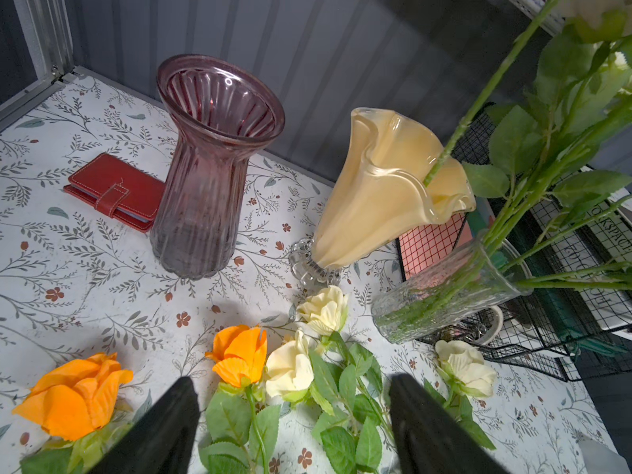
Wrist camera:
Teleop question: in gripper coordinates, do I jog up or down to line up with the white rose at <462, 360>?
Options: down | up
down
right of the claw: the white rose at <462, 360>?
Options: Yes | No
Yes
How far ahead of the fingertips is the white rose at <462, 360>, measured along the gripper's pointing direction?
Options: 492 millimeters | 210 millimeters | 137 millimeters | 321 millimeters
210 millimeters
